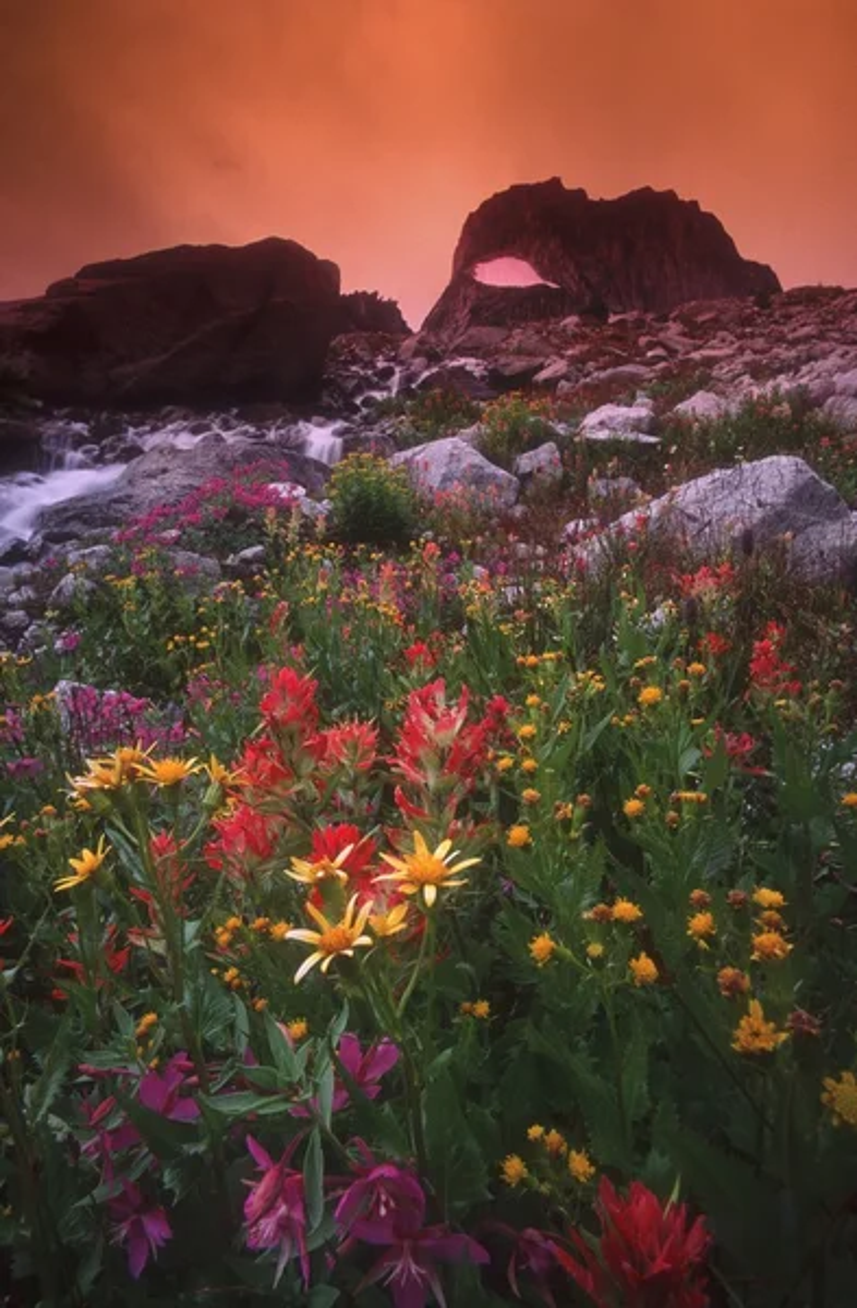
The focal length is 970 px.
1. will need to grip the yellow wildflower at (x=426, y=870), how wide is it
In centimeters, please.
I'd say 3.6 centimeters.
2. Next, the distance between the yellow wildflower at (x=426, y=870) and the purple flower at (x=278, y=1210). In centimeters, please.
approx 12.8 centimeters
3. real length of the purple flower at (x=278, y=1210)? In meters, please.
It's about 0.055 meters long.
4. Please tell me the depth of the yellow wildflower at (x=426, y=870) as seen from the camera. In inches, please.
The yellow wildflower at (x=426, y=870) sits about 13.5 inches away.
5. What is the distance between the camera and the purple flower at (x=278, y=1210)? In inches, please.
Looks like 13.2 inches.
